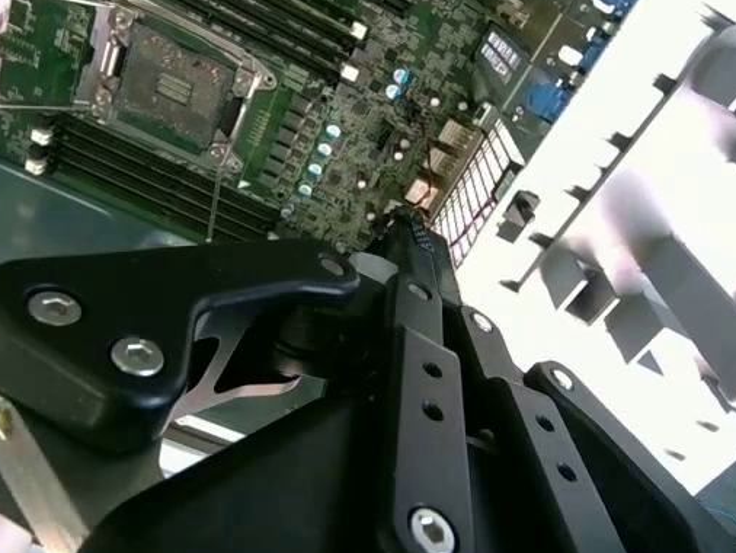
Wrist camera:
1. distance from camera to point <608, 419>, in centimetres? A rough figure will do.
Depth: 11 centimetres.
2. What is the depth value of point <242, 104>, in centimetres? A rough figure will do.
It's roughly 33 centimetres from the lens.
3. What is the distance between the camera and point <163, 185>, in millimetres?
Approximately 362 millimetres.
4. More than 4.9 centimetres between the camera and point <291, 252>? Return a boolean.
true
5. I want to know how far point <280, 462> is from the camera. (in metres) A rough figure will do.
Point <280, 462> sits about 0.07 metres away.
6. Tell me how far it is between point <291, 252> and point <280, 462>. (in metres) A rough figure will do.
About 0.05 metres apart.
